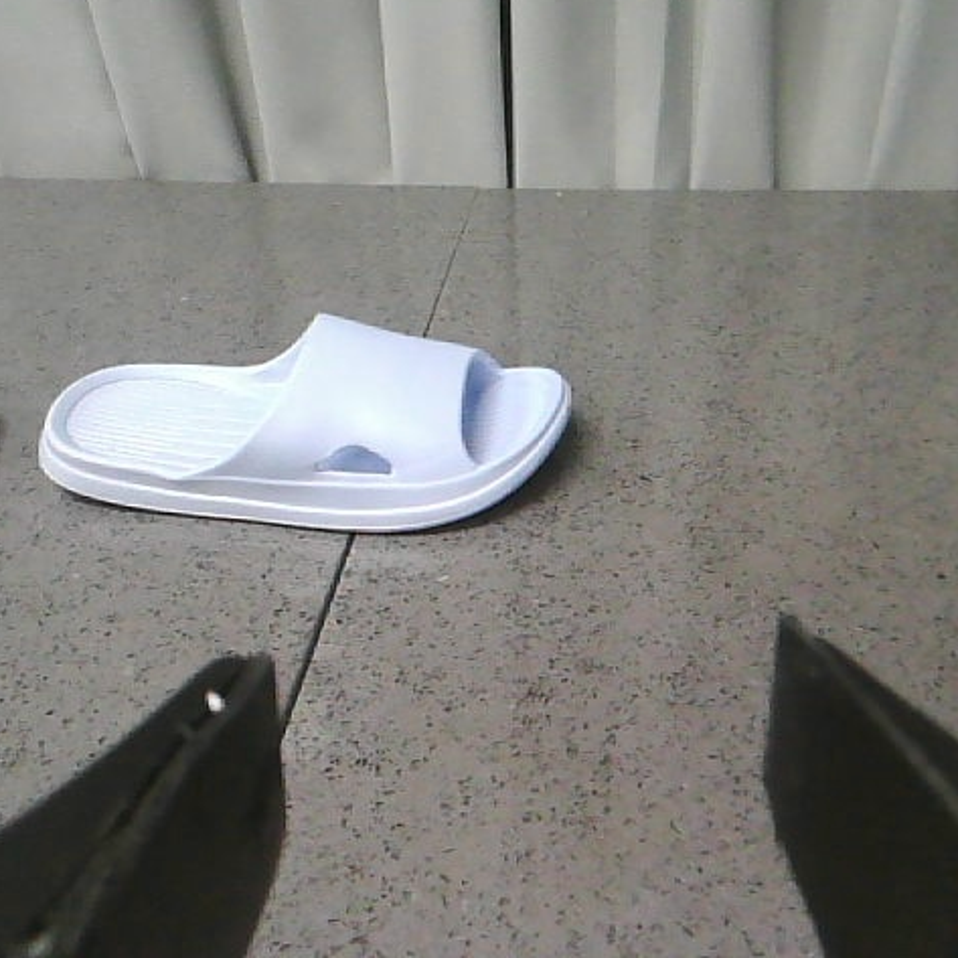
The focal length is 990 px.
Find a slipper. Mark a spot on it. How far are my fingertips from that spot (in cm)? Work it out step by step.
Where the fingertips would meet: pixel (525, 722), depth ≈ 11.7 cm
Slipper: pixel (369, 430), depth ≈ 41.5 cm
Ahead = object depth − fingertip depth = 41.5 − 11.7 = 29.8 cm
Right of the fingertips ≈ -5.7 cm
Down from the fingertips ≈ -4.0 cm
Total distance = √(ahead² + right² + down²) = √(29.8² + (-5.7)² + (-4.0)²) = 30.6 cm
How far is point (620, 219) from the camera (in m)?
0.693
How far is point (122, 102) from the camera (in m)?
0.737
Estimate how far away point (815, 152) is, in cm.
72.1
